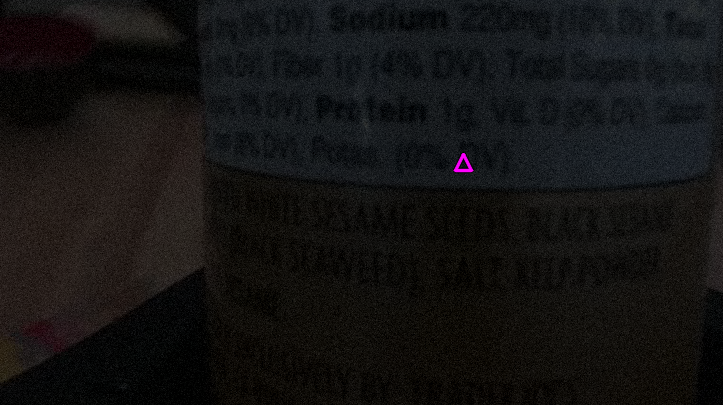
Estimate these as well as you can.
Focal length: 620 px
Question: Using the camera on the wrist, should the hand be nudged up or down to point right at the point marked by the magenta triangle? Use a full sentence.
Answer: In the camera picture, the jaws need to travel toward the point marked by the magenta triangle by going up.

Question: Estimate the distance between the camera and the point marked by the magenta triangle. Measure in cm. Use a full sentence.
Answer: From where the picture was taken, the point marked by the magenta triangle is about 5.5 cm away.

